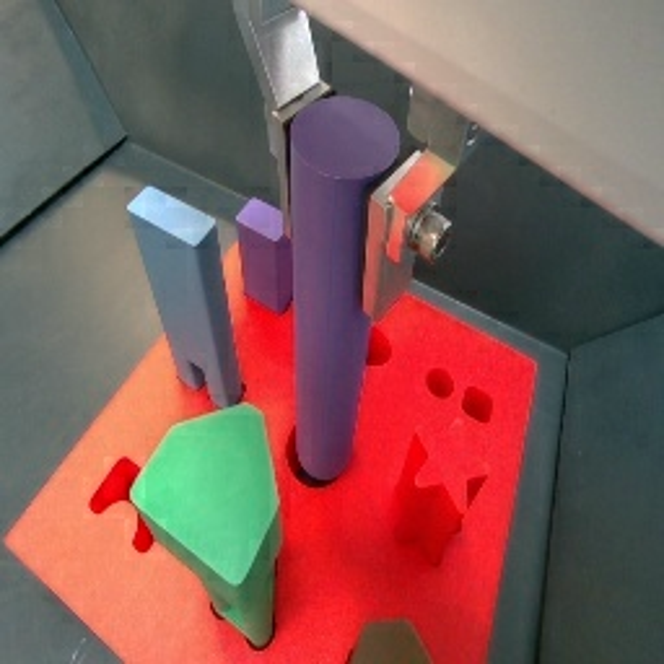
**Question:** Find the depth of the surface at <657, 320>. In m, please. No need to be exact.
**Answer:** The surface at <657, 320> sits about 0.29 metres away.

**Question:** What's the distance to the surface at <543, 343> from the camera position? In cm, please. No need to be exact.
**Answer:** 35 centimetres or so.

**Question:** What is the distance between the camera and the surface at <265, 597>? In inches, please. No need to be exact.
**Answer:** 6 inches from the camera.

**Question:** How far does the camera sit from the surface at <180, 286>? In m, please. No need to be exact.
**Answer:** Roughly 0.19 metres.

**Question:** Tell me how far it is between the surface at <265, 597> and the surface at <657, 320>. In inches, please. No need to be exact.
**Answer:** approx 12 inches

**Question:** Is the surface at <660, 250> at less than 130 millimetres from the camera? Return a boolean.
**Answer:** False

